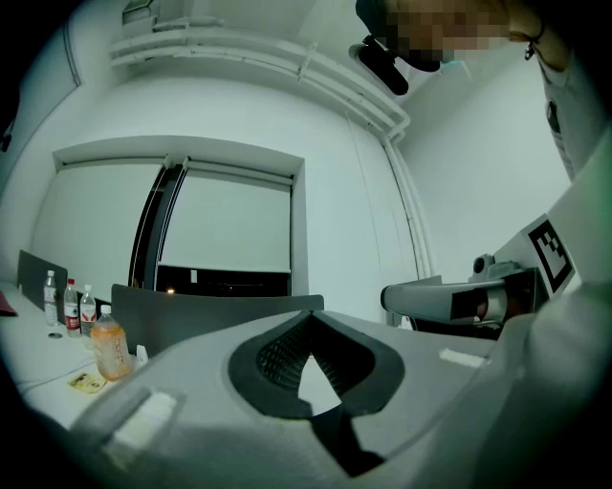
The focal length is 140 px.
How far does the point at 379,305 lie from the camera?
795mm

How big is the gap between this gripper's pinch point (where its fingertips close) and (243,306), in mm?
416

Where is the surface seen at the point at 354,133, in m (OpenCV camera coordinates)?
(0.474, -1.116, 1.248)

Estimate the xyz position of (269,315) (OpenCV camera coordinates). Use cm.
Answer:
(-13.2, 25.3, 44.9)

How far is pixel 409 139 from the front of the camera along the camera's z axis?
140.7 centimetres

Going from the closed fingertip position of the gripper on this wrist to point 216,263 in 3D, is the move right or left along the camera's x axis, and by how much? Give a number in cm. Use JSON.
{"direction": "left", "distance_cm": 46.6}

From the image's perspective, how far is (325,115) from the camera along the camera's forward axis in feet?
3.71

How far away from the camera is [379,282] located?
84.0 cm

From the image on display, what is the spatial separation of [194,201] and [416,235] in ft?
5.48

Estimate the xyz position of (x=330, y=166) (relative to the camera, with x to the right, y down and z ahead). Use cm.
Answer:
(14.9, -50.4, 90.5)

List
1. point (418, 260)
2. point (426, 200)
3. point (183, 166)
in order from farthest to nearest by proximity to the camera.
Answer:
point (426, 200), point (418, 260), point (183, 166)

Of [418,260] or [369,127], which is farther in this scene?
[369,127]

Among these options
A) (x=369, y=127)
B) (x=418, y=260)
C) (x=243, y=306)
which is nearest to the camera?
(x=243, y=306)

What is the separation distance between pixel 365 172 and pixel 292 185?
637 millimetres

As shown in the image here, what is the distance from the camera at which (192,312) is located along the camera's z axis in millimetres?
353

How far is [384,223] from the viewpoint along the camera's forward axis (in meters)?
1.02

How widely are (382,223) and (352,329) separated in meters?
1.08

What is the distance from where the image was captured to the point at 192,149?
24.18 inches

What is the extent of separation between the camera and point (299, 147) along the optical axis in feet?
2.73

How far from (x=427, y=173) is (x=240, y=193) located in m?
1.84

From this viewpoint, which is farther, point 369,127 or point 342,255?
point 369,127

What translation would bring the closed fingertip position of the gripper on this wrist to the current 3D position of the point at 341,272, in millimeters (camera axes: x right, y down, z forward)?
(165, 110, 615)

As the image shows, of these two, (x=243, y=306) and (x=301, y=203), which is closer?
(x=243, y=306)

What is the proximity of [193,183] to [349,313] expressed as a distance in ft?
3.71

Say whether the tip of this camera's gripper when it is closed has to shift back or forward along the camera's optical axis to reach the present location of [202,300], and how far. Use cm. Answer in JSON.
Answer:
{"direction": "forward", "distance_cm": 26.6}

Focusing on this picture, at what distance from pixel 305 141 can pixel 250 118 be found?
1.331ft

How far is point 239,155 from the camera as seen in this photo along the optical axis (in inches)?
28.69
